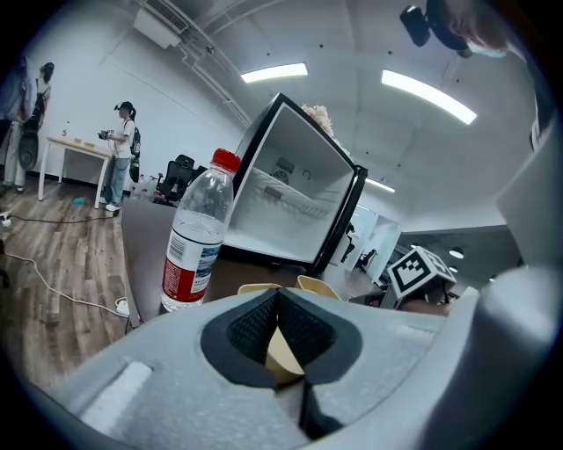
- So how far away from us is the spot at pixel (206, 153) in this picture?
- Looks like 274.2 cm.
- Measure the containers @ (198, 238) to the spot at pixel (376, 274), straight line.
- It's about 557.9 cm.
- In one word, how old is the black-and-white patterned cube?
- Unknown
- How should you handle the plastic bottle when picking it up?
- Grip its body gently and keep it upright.
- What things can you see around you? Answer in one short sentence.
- I can see a bottle with a red cap, an open box-like container with a dark frame, some beige objects by my gripper, a black-and-white patterned cube, tables and people.
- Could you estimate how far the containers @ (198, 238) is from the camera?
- It's 12.6 cm away.
